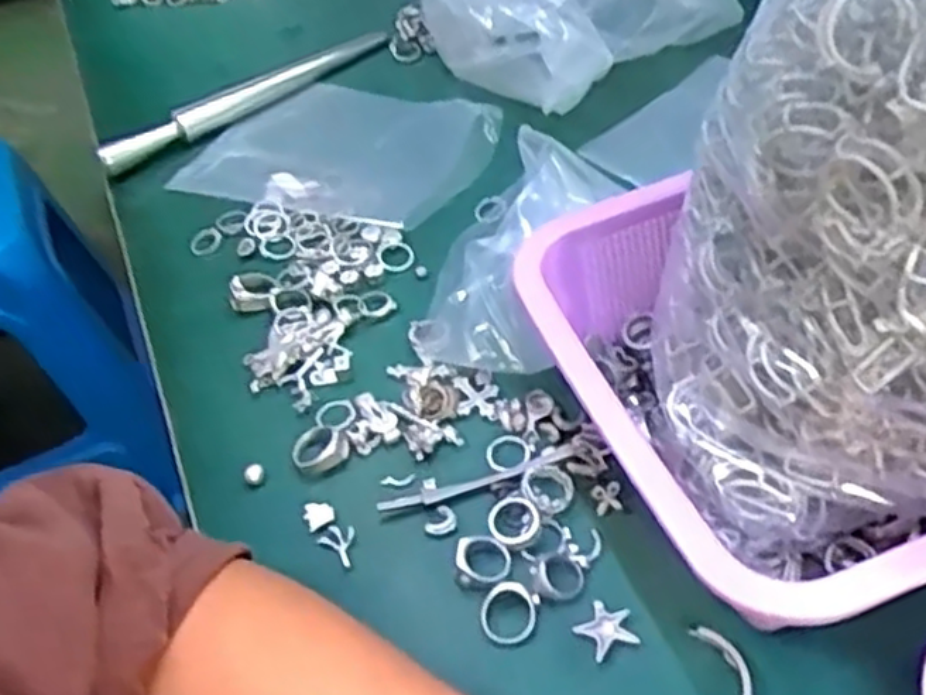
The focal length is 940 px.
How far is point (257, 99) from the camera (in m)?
0.669
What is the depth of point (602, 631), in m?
0.385
